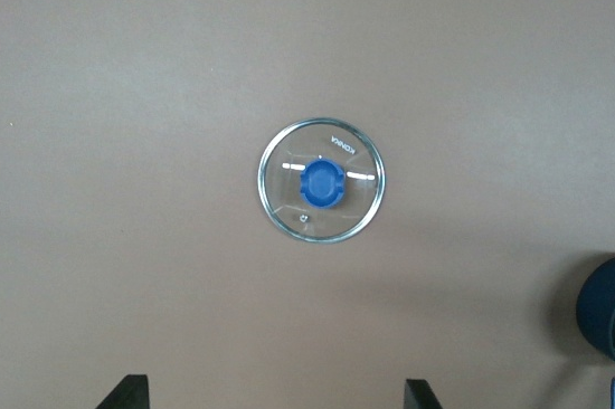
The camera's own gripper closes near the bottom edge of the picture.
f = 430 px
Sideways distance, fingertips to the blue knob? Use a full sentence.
Laterally, the blue knob lies away from the gripper tips by 3.1 cm right.
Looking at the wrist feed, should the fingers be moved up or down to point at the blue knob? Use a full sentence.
From the wrist cam's viewpoint, getting the tool on the blue knob means going up.
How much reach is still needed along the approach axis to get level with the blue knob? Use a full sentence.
In the gripper's forward direction, the gap from the tips to the blue knob measures 39.3 cm.
